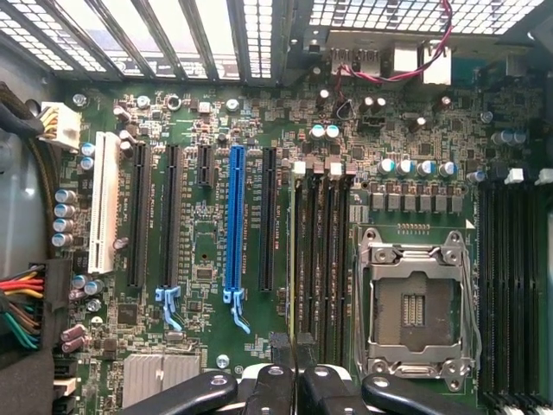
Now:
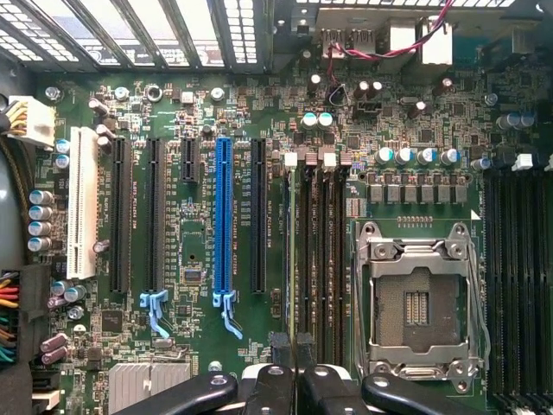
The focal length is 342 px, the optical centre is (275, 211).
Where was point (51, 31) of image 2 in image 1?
[85, 45]
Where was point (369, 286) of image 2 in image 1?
[369, 288]
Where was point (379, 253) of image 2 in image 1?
[379, 257]
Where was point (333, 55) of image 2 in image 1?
[342, 74]
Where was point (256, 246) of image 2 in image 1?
[265, 248]
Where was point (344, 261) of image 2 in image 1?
[346, 264]
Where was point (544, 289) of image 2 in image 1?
[533, 295]
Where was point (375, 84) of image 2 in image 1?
[379, 100]
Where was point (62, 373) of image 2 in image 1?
[79, 361]
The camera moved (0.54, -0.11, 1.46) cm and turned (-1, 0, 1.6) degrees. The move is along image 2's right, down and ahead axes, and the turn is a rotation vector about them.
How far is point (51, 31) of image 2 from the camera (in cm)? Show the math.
In image 1: (85, 45)
Lens distortion: small
With the camera's turn undone = (85, 45) rotated by (1, 0, -1.6) degrees = (79, 43)
Shift in x = 79 - 51 = 28 px
Pixels from centre = 79 - 275 = -196 px
Depth = (focal length * move right - pixels from centre * move ahead) / shift = (342 * 0.54 - (-196) * 1.46) / 28 = (184.68 - (-286.16)) / 28 = 470.84 / 28 = 16.8 cm
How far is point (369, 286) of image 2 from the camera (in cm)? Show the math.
In image 1: (369, 288)
Lens distortion: small
With the camera's turn undone = (369, 288) rotated by (1, 0, -1.6) degrees = (371, 279)
Shift in y = 279 - 286 = -7 px, too small to triangulate
Estimated depth ≈ 20.4 cm
